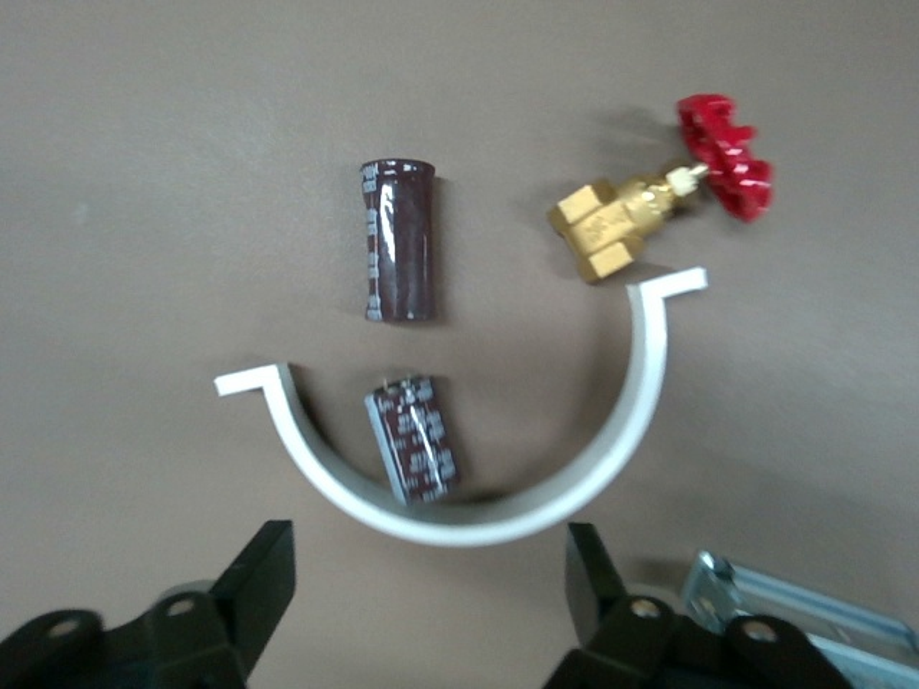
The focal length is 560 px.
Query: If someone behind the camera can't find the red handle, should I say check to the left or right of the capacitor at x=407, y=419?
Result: right
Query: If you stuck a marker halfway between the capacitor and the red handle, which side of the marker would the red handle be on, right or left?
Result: right
